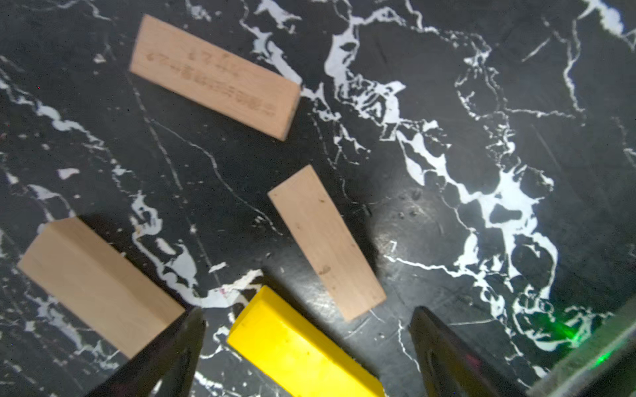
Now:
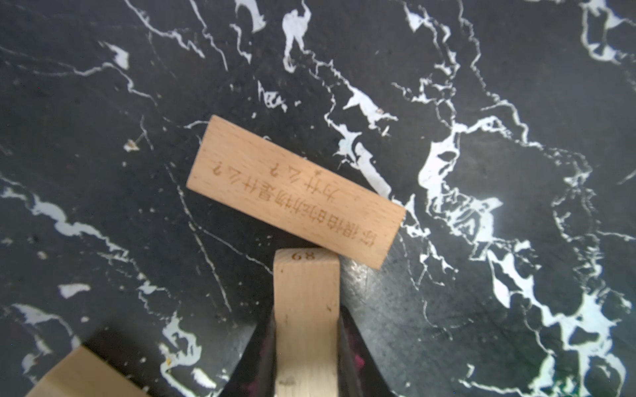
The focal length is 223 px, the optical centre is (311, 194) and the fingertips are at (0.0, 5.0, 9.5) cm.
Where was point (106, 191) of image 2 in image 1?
[85, 94]
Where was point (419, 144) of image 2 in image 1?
[322, 38]
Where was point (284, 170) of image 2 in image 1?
[199, 54]
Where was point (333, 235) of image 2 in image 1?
[241, 107]
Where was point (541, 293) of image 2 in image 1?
[455, 171]
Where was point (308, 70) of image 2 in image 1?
out of view
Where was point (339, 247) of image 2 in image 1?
[246, 117]
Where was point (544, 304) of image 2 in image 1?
[459, 181]
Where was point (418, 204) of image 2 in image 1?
[326, 91]
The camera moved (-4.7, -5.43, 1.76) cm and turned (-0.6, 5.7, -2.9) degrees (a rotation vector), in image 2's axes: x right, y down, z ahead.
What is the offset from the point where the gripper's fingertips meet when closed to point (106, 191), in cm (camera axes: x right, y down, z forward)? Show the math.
In image 1: (85, 94)
Lens distortion: small
With the camera's turn undone = (85, 94) rotated by (0.6, -5.7, 2.9) degrees = (40, 66)
Parallax in y = 66 - 191 = -125 px
Pixels from centre = 66 - 194 = -128 px
Depth = (focal length · move down - pixels from centre · move ahead) / parallax = (223 · (-5.43) - (-128) · 1.76) / (-125) = (-1210.89 - (-225.28)) / (-125) = -985.61 / (-125) = 7.9 cm
Right of the camera = (x - centre x) · depth / focal length = (106 - 311) · 7.9 / 223 = -7.3 cm
Down from the camera = (y - centre y) · depth / focal length = (191 - 194) · 7.9 / 223 = -0.1 cm
From the fingertips = (right, down, depth) - fingertips = (-7.3, -0.1, 7.9) - (0.0, 5.0, 9.5) = (-7.3, -5.1, -1.6) cm
Would the fingertips close on that exact spot? no
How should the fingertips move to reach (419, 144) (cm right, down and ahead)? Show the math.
In image 1: (322, 38)
Lens distortion: small
With the camera's turn undone = (322, 38) rotated by (0.6, -5.7, 2.9) degrees = (308, 35)
Parallax in x = 308 - 419 = -111 px
Pixels from centre = 308 - 311 = -3 px
Depth = (focal length · move right - pixels from centre · move ahead) / parallax = (223 · (-4.7) - (-3) · 1.76) / (-111) = (-1048.1 - (-5.28)) / (-111) = -1042.82 / (-111) = 9.4 cm
Right of the camera = (x - centre x) · depth / focal length = (419 - 311) · 9.4 / 223 = 4.6 cm
Down from the camera = (y - centre y) · depth / focal length = (144 - 194) · 9.4 / 223 = -2.1 cm
From the fingertips = (right, down, depth) - fingertips = (4.6, -2.1, 9.4) - (0.0, 5.0, 9.5) = (4.6, -7.1, -0.1) cm
Would the fingertips close on that exact spot? no
